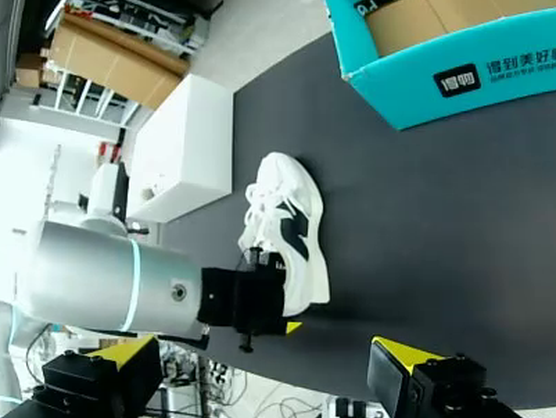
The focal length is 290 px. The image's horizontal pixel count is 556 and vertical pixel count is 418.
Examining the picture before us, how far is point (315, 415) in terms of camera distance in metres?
1.20

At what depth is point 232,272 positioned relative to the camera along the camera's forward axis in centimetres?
34.3

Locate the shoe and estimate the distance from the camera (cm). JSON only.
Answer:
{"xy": [286, 231], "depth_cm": 44.3}

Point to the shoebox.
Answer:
(487, 50)

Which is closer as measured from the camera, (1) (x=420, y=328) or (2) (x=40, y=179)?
(1) (x=420, y=328)

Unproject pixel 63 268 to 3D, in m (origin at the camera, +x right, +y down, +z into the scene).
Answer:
(-0.181, 0.046, 0.196)

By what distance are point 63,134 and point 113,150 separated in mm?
1070

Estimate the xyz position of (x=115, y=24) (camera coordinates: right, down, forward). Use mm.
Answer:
(-1775, -2149, 2462)

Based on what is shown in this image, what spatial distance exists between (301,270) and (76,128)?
546.7 cm

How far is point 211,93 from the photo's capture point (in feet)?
2.32

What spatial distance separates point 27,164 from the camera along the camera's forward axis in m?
3.51

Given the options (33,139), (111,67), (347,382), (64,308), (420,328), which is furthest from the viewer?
(33,139)

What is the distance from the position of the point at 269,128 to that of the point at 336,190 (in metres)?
0.24

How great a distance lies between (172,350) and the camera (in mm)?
2028

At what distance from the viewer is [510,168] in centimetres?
29.0

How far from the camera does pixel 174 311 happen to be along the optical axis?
0.26 metres

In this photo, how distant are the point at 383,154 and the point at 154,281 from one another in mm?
366

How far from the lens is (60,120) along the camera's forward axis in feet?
13.06
